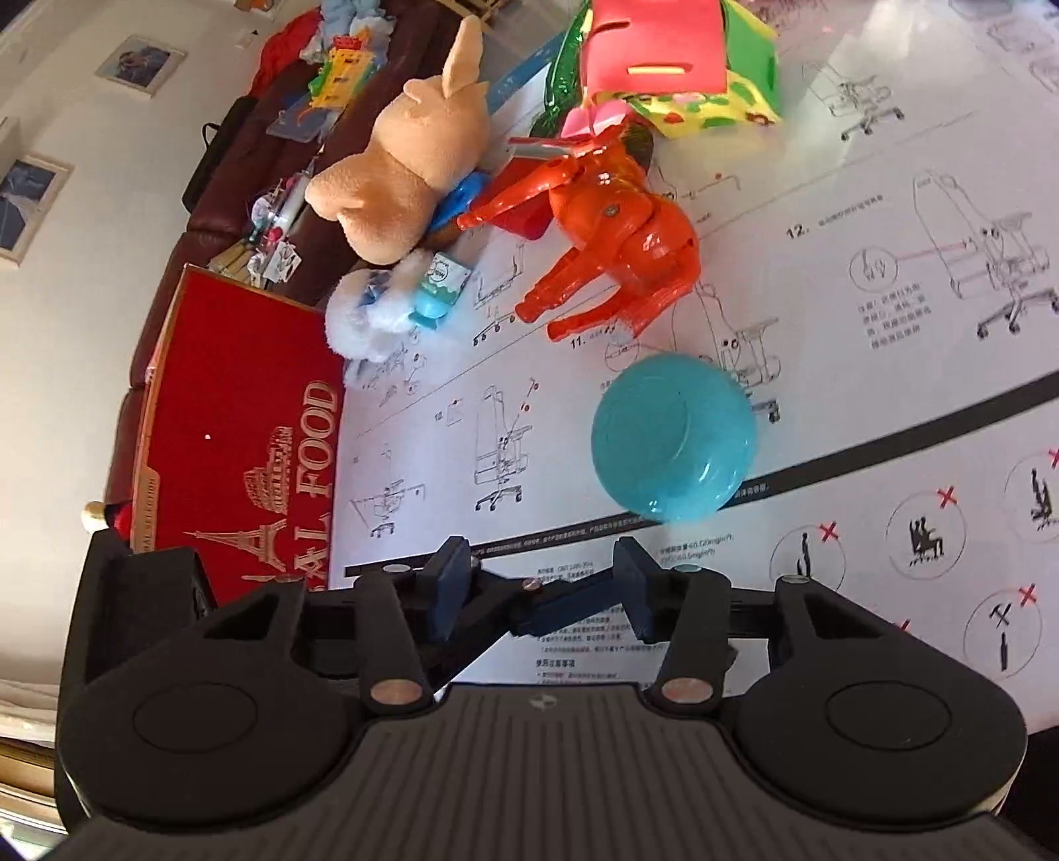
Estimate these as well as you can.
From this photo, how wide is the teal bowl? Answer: 6.7 centimetres.
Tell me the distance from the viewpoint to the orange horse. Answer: 19.4 centimetres.
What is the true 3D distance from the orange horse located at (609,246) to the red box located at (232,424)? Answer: 37.1 centimetres.
